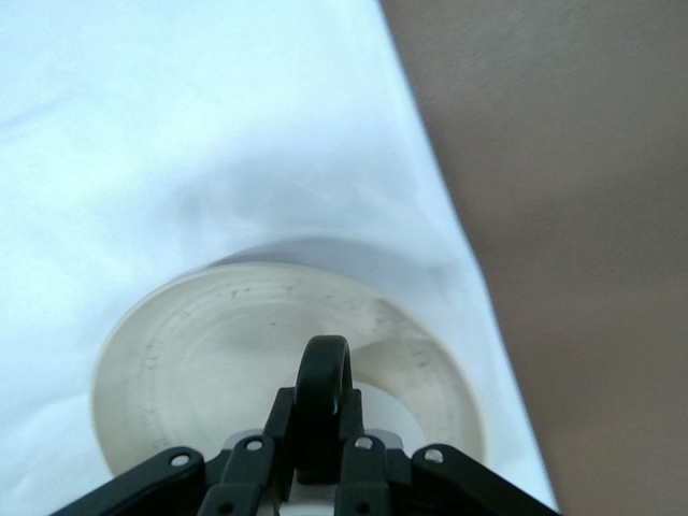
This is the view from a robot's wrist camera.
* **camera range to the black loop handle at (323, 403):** 145 mm
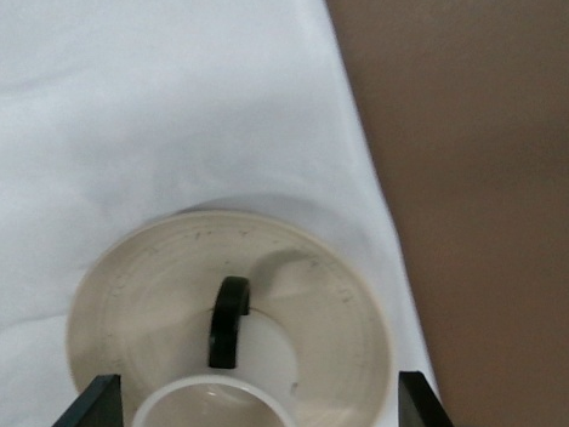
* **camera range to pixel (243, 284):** 292 mm
